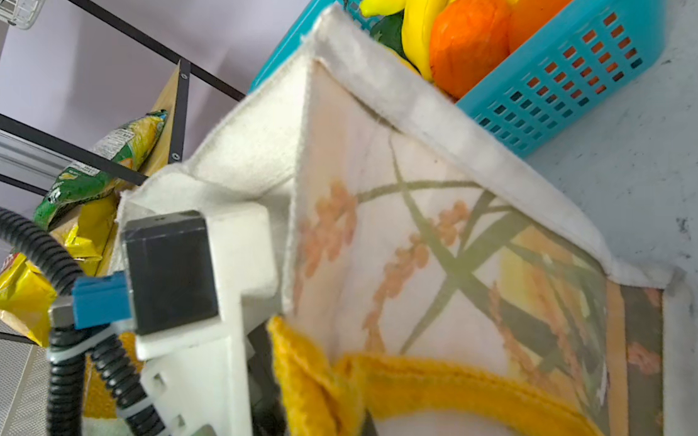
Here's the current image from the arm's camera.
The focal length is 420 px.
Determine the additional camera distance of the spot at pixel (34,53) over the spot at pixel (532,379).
around 41.3 cm
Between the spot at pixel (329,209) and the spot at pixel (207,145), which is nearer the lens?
the spot at pixel (329,209)
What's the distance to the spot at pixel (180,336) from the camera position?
around 12.1 cm
